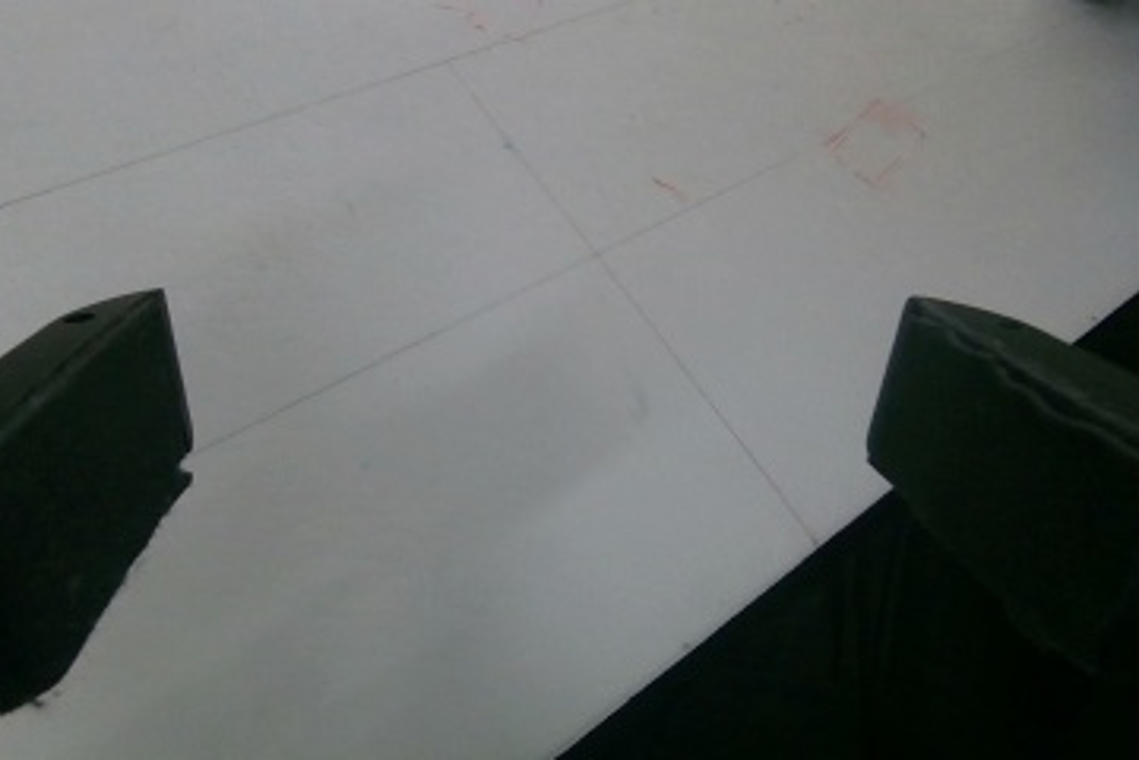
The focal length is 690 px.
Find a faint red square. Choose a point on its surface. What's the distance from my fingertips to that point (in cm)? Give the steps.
Where the fingertips would meet: at (517, 350), depth ≈ 10.8 cm
Faint red square: at (877, 140), depth ≈ 26.6 cm
Ahead = object depth - fingertip depth = 26.6 - 10.8 = 15.8 cm
Right of the fingertips ≈ 14.8 cm
Down from the fingertips ≈ -8.9 cm
Straight-line distance = √(ahead² + right² + down²) = √(15.8² + 14.8² + (-8.9)²) = 23.4 cm
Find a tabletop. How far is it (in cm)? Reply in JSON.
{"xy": [450, 239], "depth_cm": 21.4}
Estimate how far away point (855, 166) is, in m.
0.26
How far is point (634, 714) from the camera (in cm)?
16.6
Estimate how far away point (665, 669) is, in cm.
17.1
